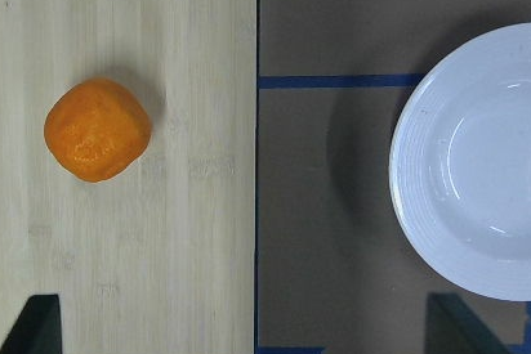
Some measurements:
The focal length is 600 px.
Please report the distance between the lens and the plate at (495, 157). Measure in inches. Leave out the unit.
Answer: 19.3
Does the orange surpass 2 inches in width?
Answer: yes
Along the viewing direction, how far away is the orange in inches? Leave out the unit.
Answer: 16.6
